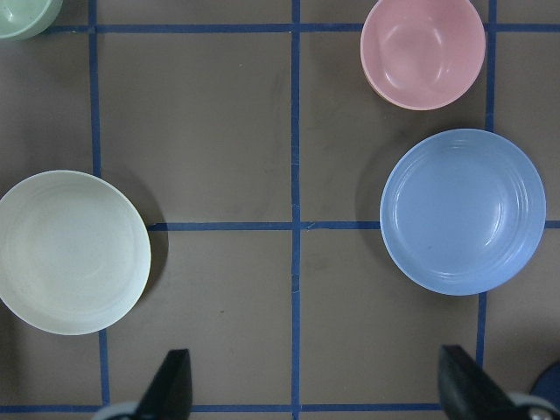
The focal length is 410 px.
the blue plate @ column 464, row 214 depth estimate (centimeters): 50.8
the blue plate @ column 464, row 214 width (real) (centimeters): 19.8
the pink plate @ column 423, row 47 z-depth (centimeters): 48.5
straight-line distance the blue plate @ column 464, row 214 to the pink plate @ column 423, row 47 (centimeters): 20.9
